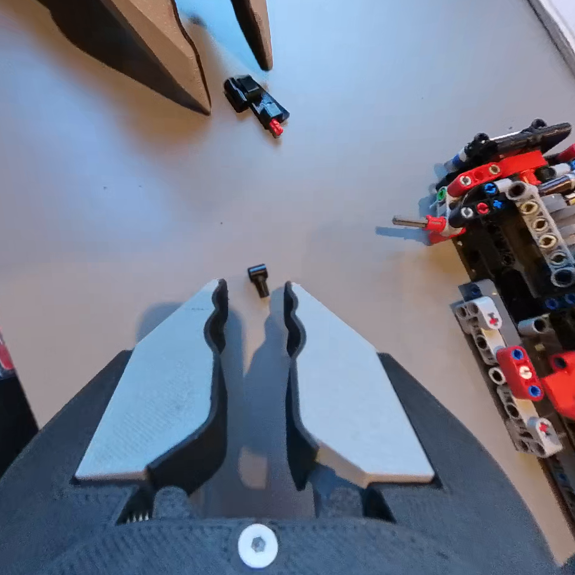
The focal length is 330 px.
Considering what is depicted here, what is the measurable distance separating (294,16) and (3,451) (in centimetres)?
31.5

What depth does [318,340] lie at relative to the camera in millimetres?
99

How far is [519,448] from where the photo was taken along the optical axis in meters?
0.156

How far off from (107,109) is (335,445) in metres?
0.201

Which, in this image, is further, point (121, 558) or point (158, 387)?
point (158, 387)

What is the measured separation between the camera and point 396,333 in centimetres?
16.7

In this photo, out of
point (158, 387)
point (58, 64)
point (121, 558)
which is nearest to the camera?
point (121, 558)

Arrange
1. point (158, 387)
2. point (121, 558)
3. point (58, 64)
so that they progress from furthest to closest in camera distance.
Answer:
point (58, 64)
point (158, 387)
point (121, 558)

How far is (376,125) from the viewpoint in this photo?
0.203 m

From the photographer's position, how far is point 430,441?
71 millimetres

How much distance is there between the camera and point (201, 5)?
0.689ft

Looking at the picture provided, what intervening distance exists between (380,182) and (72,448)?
183 millimetres

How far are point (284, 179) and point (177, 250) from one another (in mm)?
68

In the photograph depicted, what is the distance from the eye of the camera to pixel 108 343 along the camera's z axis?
0.143 metres

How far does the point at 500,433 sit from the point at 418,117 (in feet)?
0.569

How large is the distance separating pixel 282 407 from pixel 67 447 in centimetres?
9.9

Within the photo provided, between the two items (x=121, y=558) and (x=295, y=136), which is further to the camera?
(x=295, y=136)

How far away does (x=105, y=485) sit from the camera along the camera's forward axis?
0.056 m

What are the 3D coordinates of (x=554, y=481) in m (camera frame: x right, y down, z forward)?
(0.121, 0.090, 0.156)

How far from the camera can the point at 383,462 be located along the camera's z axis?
6.5 cm

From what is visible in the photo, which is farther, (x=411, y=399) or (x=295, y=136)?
(x=295, y=136)

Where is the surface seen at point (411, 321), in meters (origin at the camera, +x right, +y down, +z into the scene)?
(0.060, 0.018, 0.170)

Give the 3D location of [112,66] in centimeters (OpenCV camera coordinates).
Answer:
(-9.8, -12.1, 18.8)
